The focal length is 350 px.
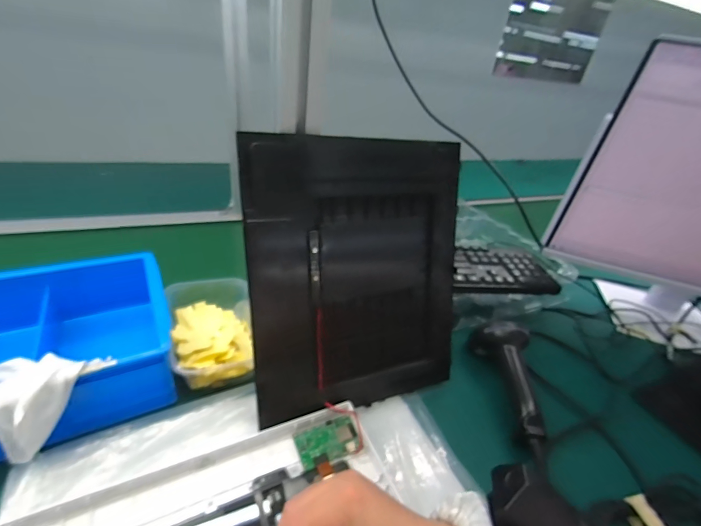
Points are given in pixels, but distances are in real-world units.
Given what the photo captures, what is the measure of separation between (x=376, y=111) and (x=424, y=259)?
1.361ft

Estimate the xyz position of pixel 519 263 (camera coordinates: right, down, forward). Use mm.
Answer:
(273, 1, 567)

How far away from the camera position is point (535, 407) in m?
0.39

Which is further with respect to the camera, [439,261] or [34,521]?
[439,261]

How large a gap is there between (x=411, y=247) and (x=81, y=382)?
0.34 meters

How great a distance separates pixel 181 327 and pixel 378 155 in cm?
32.5

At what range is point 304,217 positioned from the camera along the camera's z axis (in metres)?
0.33

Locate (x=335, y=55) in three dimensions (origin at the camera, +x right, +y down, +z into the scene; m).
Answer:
(-0.028, -0.387, 0.656)

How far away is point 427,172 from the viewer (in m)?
0.38

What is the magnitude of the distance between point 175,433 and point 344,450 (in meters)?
0.17

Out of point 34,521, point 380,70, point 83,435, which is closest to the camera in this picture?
point 34,521

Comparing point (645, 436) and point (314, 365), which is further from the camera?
point (645, 436)

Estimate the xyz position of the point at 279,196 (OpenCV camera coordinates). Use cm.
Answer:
(-6.3, -5.9, 31.3)

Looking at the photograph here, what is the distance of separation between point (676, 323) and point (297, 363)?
60.4 centimetres

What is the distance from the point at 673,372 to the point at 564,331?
14.0 centimetres

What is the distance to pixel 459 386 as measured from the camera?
1.583ft

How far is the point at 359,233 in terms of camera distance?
36.4 cm

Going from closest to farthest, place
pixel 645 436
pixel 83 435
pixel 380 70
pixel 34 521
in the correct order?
pixel 34 521, pixel 83 435, pixel 645 436, pixel 380 70

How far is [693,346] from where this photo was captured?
0.54 meters

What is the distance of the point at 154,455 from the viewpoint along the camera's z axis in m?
0.33

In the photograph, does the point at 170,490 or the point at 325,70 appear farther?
the point at 325,70

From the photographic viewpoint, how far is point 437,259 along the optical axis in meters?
0.41

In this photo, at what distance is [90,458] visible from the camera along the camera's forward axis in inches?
12.58
